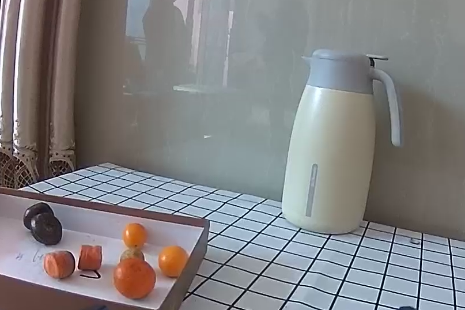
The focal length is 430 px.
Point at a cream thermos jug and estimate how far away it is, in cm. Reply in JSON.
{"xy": [329, 158], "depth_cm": 61.7}
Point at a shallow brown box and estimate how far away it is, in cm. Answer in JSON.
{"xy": [3, 278], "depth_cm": 34.1}
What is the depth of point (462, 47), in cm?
61.8
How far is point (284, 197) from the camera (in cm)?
68.8
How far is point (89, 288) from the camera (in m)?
0.427
